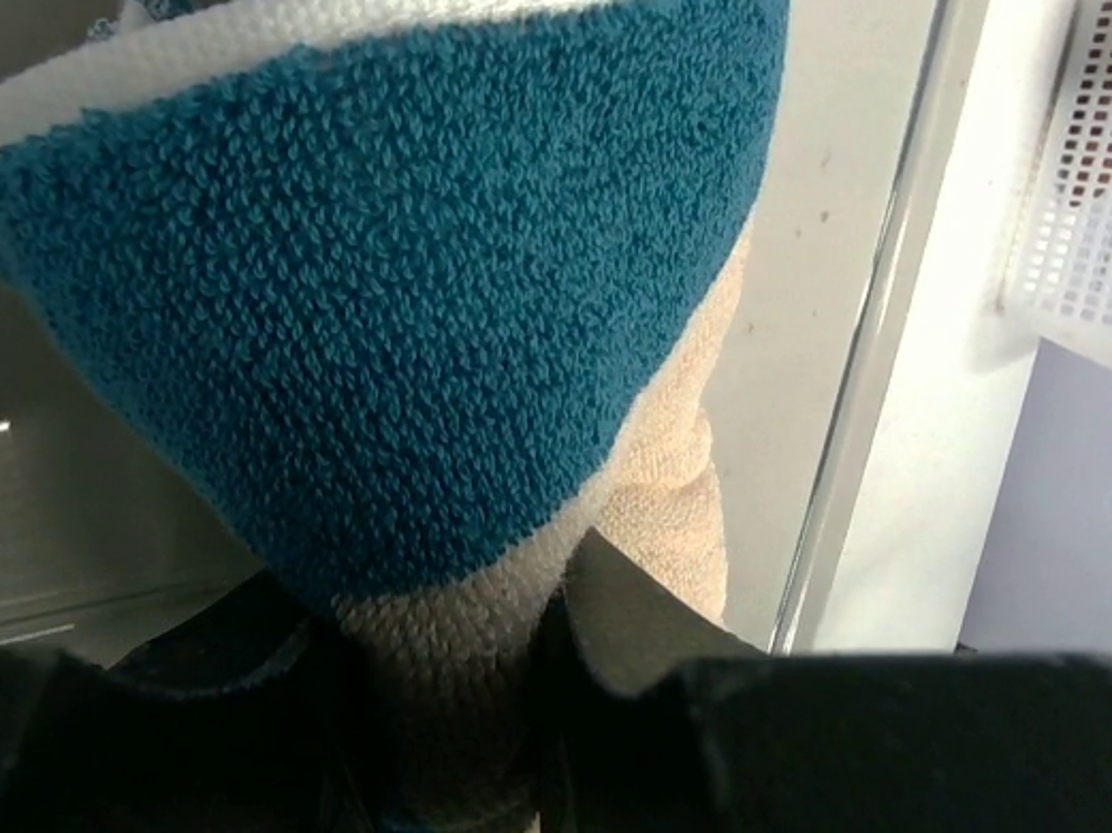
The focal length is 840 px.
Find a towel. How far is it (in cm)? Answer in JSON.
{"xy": [380, 227], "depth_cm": 6.5}
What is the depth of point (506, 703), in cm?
8.5
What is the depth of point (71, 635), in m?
0.171
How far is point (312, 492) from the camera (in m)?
0.072
